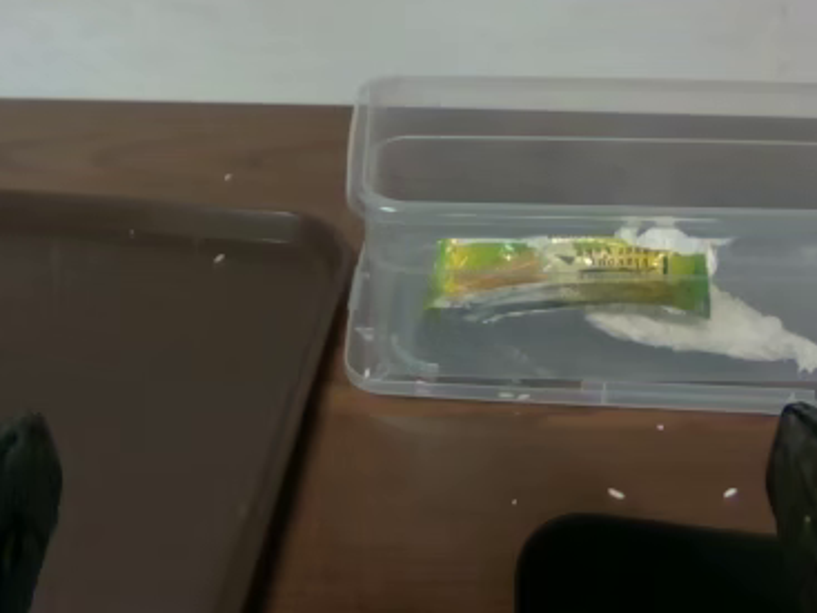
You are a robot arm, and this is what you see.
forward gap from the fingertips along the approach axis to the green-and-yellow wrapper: 22.8 centimetres.
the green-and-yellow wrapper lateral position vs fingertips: 7.0 centimetres right.
